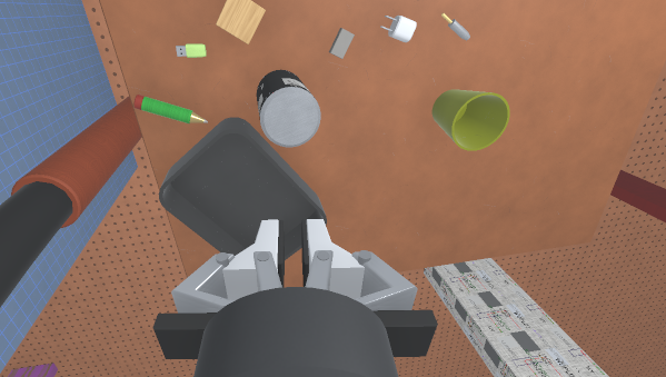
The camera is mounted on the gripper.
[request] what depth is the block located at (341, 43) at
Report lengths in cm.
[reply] 44.7 centimetres
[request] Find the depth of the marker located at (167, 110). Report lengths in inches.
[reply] 16.6 inches
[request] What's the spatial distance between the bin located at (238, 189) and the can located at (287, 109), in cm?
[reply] 20.4 centimetres
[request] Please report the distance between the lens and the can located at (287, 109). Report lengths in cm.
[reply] 35.7 centimetres
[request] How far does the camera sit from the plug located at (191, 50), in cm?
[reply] 40.5 centimetres
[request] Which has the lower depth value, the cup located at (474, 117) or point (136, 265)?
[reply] the cup located at (474, 117)
